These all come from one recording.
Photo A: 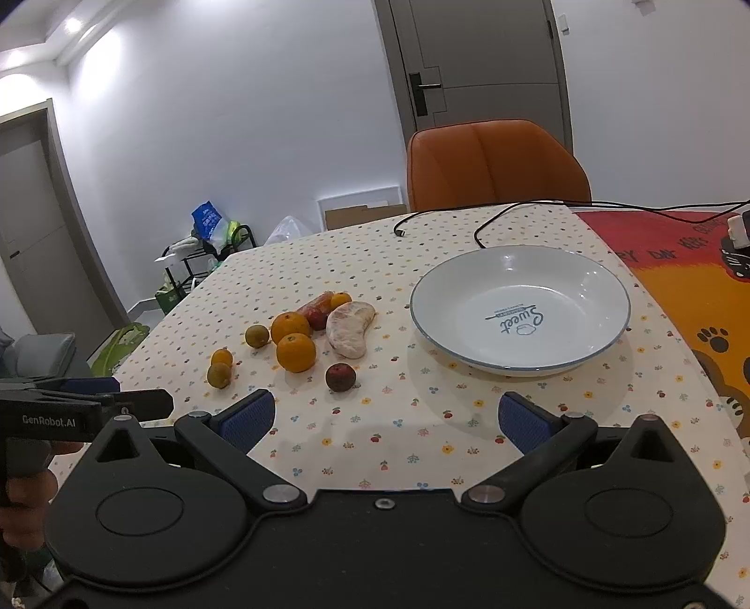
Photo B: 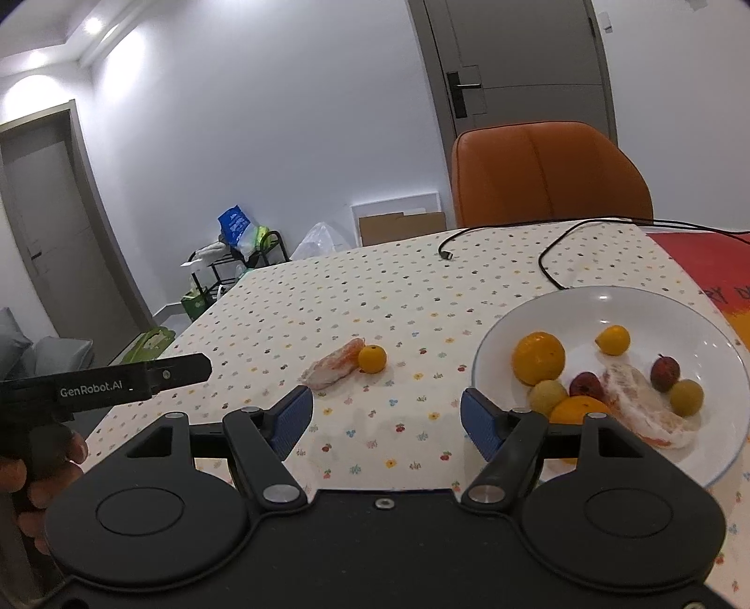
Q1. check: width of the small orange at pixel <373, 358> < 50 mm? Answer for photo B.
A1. Yes

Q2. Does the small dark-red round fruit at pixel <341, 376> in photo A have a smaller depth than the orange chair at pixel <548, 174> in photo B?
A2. Yes

